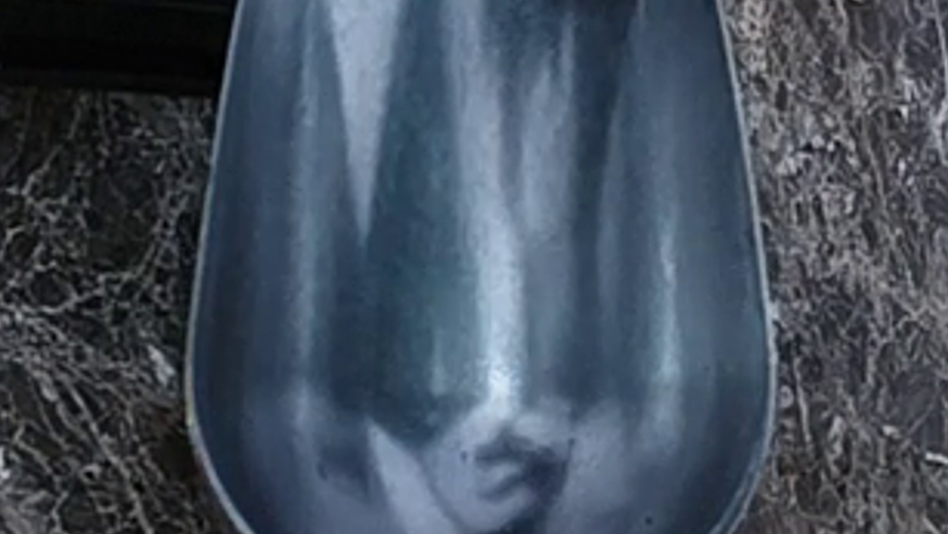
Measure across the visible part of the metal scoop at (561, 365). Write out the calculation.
Physical size ≈ 5.9 cm
Edge pixels: (189, 365), (770, 365)
Apparent size = 770 − 189 = 581 px
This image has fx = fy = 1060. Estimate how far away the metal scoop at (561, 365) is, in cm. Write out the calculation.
Depth = focal length × physical size / apparent size = 1060 × 5.9 / 581 = 10.8 cm
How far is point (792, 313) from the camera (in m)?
0.341
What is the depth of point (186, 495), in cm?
21.8
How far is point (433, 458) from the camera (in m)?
0.109
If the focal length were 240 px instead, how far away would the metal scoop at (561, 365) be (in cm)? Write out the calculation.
Depth = focal length × physical size / apparent size = 240 × 5.9 / 581 = 2.4 cm
